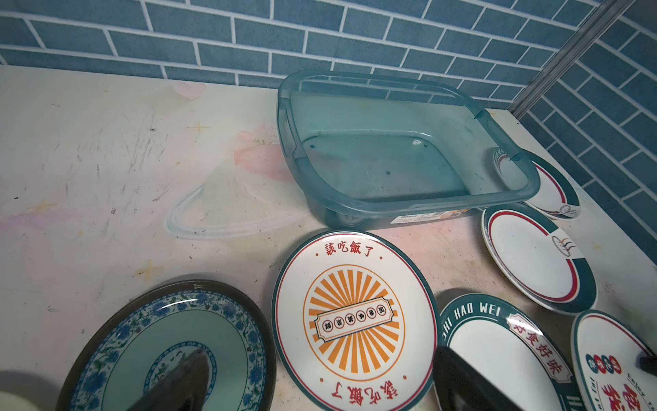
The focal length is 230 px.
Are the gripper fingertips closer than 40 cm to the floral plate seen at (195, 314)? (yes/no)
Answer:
Yes
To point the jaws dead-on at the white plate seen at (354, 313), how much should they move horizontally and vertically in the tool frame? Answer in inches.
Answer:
right 1.5 and down 4.5
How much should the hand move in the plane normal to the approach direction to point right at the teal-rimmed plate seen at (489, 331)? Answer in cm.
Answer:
right 20.4 and down 15.0
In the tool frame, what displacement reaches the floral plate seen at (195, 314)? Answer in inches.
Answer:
left 4.8, down 3.5 and forward 3.9
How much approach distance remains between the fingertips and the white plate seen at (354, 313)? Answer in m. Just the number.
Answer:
0.123
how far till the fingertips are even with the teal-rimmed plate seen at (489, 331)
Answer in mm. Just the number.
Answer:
129
